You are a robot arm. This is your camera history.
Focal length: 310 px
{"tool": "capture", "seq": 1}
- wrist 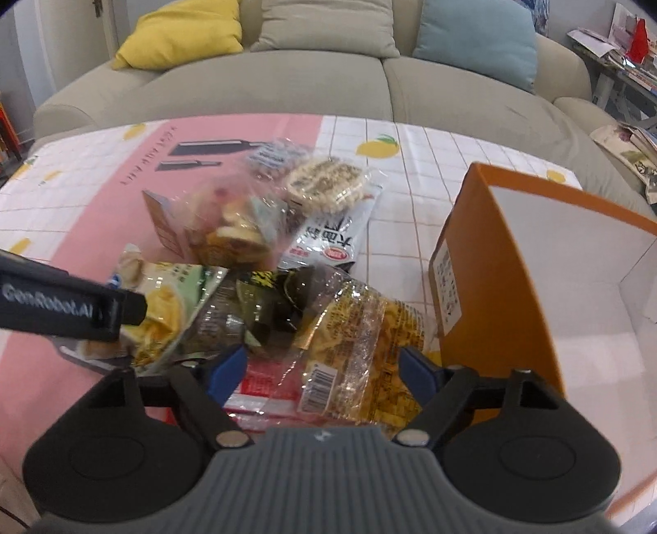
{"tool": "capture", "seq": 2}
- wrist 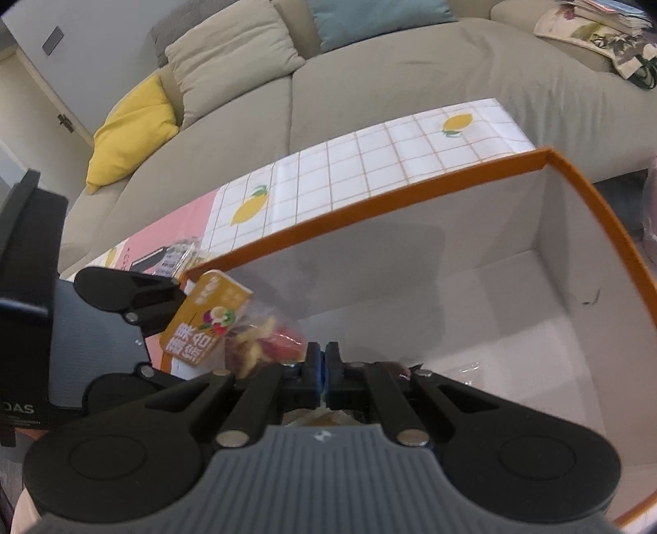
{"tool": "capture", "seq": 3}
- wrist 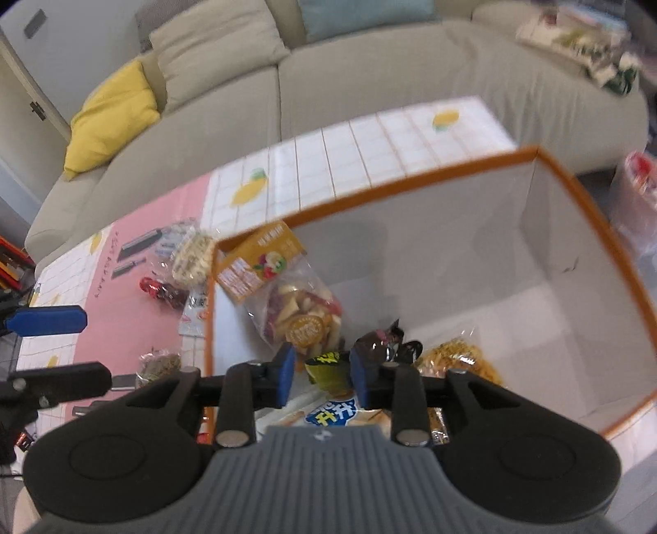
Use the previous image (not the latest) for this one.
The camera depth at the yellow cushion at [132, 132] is 34.0 in.
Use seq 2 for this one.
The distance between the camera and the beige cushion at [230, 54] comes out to 29.5 in.
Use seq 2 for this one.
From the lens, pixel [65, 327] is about 4.3 in away.
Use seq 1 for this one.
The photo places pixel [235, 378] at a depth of 4.3 in.
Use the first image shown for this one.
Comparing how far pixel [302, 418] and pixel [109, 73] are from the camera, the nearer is pixel [302, 418].
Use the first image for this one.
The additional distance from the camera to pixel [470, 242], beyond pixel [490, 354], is 1.4 in.
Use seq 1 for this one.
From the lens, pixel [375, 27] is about 27.3 in away.
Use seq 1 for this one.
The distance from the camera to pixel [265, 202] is 9.5 in.
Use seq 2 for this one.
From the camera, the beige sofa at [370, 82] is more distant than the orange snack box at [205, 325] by 13.6 in.
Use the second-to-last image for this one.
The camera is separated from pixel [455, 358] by 8.5 in.
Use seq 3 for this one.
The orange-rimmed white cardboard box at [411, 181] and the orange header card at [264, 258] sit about 5.0 in from each other.
